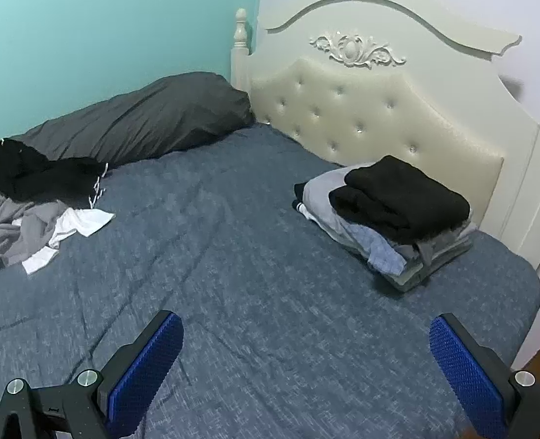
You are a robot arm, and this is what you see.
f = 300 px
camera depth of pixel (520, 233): 0.58 meters
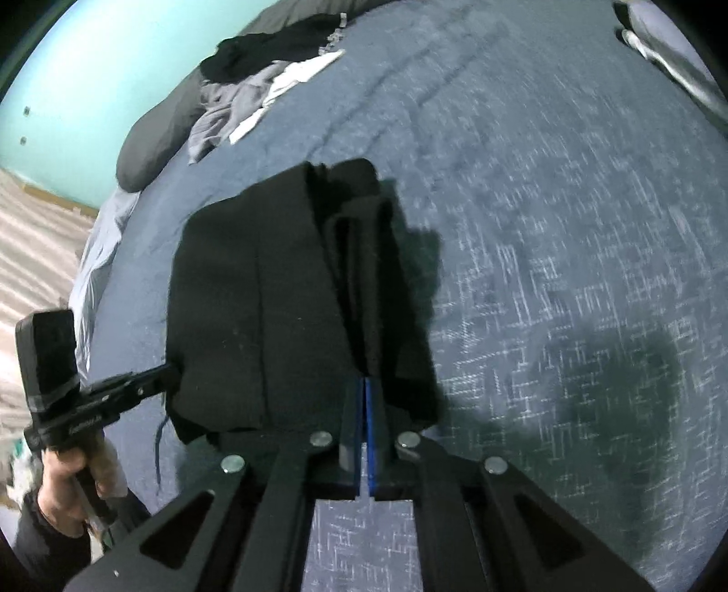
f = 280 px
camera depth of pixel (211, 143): 0.50 meters
